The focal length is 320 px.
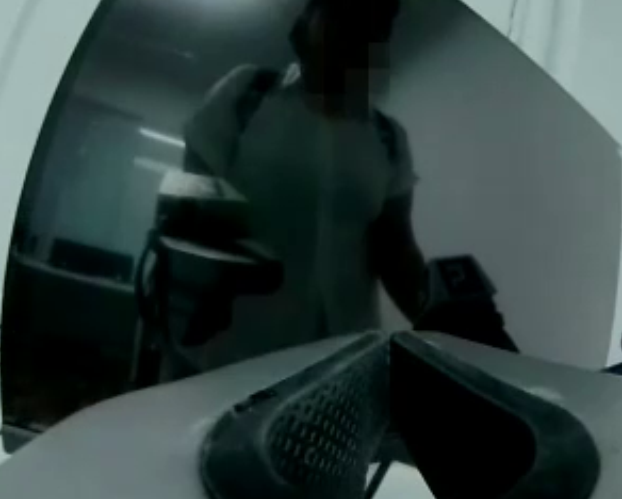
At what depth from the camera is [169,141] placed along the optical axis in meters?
0.149

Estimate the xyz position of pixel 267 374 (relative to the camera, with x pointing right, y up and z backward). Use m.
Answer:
(-0.012, -0.034, -0.089)

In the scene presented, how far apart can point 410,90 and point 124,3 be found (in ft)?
0.564

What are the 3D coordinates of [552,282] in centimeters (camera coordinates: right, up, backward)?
(23.1, -4.3, -26.5)

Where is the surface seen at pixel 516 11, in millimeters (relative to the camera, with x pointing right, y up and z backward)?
(559, 656, -620)

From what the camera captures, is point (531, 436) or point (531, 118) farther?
point (531, 118)

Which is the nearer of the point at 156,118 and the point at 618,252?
the point at 156,118

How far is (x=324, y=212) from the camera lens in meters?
0.169

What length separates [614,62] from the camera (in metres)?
0.673

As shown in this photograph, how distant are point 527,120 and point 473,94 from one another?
0.076 m

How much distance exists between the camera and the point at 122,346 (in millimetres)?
161

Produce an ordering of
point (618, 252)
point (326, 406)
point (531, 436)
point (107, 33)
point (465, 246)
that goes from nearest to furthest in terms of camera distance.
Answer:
point (531, 436)
point (326, 406)
point (107, 33)
point (465, 246)
point (618, 252)

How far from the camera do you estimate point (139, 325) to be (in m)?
0.158

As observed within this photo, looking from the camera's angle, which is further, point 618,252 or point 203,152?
point 618,252

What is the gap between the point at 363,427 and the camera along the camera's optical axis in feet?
0.331

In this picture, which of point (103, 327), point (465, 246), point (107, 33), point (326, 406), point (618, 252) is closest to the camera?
point (326, 406)

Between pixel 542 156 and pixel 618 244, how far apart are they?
0.805 ft

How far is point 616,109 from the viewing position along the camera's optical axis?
68.5 cm

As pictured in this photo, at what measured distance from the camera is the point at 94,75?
129mm

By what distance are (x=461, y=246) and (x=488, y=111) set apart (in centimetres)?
11.2

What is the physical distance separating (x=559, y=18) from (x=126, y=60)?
1.190m

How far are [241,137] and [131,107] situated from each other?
2.14 inches

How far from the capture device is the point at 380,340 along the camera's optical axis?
0.107 m
